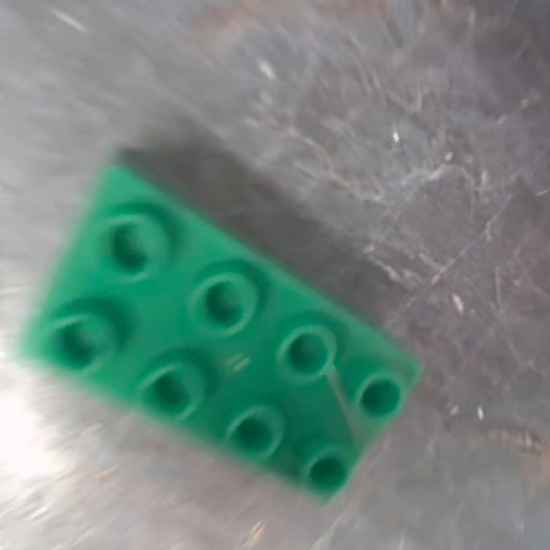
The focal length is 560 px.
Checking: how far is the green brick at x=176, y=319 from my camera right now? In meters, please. About 0.089 meters
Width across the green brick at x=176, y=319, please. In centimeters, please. About 3.0 centimeters
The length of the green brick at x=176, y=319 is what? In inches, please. About 2.4 inches
